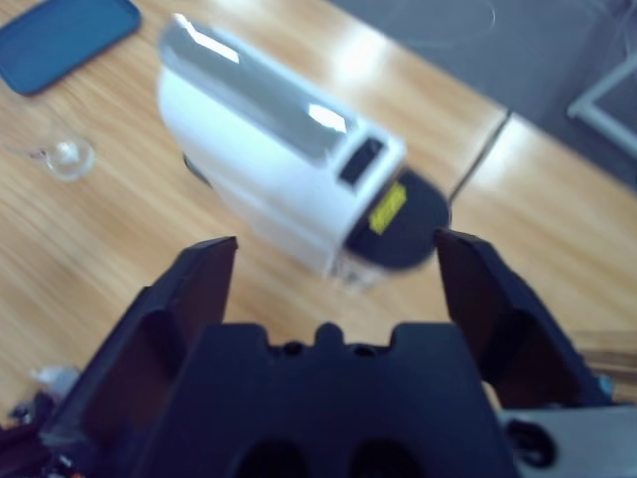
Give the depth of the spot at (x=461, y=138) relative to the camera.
48.9 cm, roughly.
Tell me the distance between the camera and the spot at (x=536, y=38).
That's 160.6 cm.
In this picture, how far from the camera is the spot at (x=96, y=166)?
I'd say 44.2 cm.
